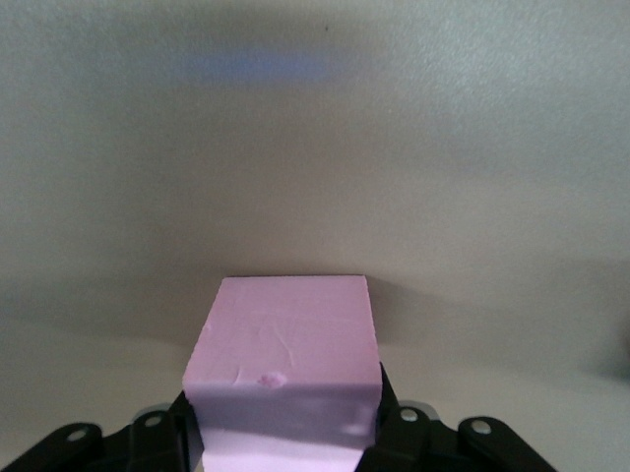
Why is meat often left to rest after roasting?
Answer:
Resting helps the meat keep more of its juices when it is cut.
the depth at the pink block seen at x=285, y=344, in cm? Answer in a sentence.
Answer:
I'd estimate 13.0 cm.
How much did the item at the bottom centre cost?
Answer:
Can't tell from the photo.
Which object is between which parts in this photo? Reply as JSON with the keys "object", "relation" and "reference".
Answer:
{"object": "pink block", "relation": "between", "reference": "black gripper fingers"}
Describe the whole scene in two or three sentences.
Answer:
A pink block sits at the bottom of the view, with black gripper parts on both sides of it. Behind it is a plain greyish surface with soft shadows and a faint bluish patch of light near the top.
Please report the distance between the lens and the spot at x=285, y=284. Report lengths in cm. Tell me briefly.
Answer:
About 15.8 cm.
